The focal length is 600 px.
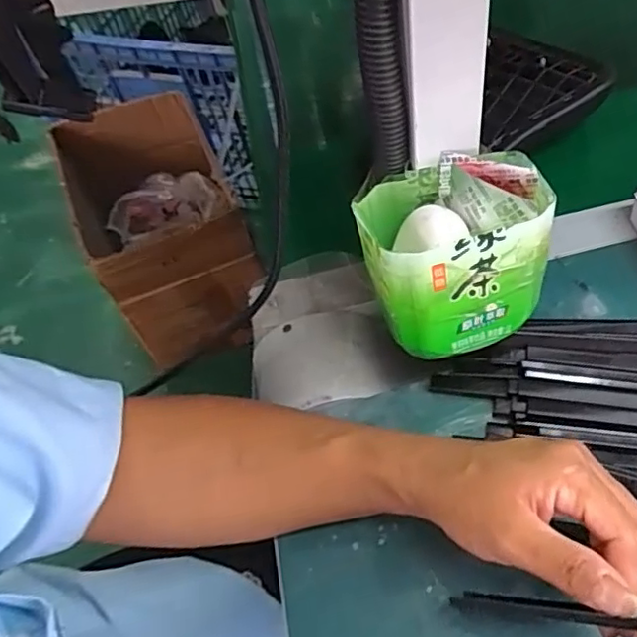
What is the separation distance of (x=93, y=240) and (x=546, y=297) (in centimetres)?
107.7

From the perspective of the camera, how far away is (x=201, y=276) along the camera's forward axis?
3.769 feet

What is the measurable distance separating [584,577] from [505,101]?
15.43 inches

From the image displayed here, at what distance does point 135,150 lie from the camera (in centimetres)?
135.7

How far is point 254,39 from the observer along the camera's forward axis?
2.712 ft

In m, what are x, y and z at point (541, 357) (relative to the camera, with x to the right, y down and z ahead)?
(0.152, 0.026, 0.390)

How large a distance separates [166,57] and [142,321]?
22.63 inches

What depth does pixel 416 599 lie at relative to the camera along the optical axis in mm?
342

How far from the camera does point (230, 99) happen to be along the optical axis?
1.394m

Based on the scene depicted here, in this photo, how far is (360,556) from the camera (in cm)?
35.9

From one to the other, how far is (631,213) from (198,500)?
38.1cm

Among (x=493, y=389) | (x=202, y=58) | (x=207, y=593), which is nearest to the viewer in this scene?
(x=493, y=389)

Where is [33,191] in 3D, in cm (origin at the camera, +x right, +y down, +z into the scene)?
(-74.1, -36.0, 181.8)

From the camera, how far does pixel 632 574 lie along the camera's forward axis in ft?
0.810

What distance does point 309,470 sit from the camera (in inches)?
13.03

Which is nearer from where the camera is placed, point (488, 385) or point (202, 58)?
point (488, 385)

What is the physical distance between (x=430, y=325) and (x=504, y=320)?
0.049 m

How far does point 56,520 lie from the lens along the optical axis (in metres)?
0.324

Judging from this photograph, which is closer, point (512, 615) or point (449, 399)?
point (512, 615)

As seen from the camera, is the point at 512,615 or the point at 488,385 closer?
the point at 512,615

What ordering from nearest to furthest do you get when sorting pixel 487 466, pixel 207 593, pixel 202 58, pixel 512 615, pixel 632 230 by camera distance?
1. pixel 487 466
2. pixel 512 615
3. pixel 632 230
4. pixel 207 593
5. pixel 202 58

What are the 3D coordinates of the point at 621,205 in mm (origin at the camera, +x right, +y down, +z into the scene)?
(257, -95, 463)

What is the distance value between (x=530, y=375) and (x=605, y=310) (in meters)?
0.087
